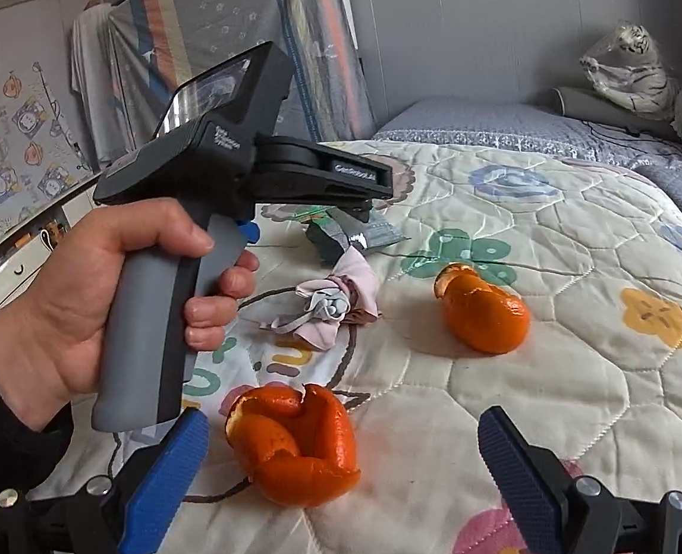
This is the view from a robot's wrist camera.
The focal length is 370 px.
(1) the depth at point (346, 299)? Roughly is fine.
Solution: approx. 23 cm
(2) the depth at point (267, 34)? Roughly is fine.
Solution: approx. 152 cm
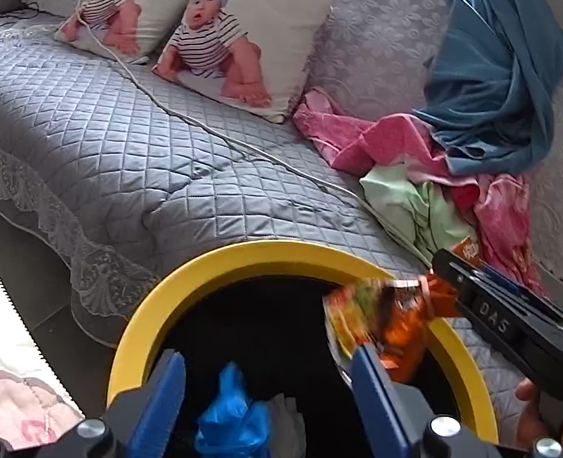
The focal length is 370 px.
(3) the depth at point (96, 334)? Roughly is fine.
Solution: approx. 53 cm
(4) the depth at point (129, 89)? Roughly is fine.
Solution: approx. 73 cm
